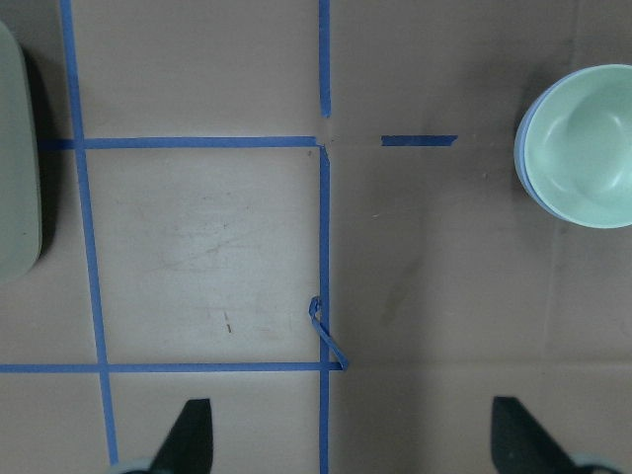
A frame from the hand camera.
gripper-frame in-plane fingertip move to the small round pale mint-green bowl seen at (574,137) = right 23 centimeters; up 12 centimeters
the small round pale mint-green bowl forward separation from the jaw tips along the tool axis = 29 centimeters
